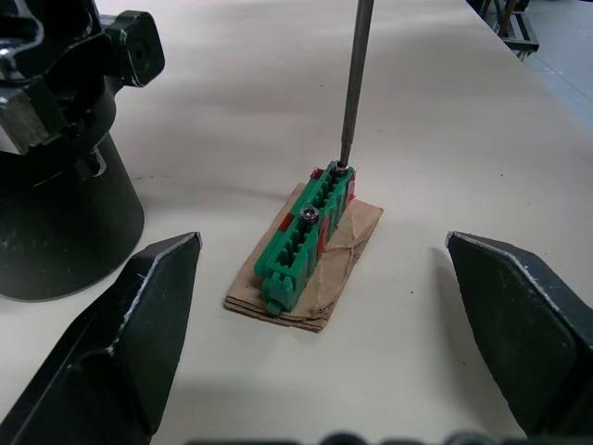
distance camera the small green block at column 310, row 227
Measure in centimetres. ~9.8 cm
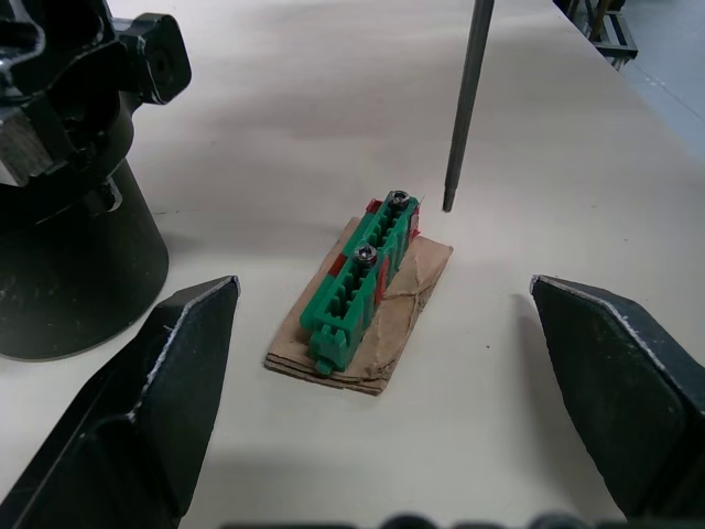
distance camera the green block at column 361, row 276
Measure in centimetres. ~10.0 cm
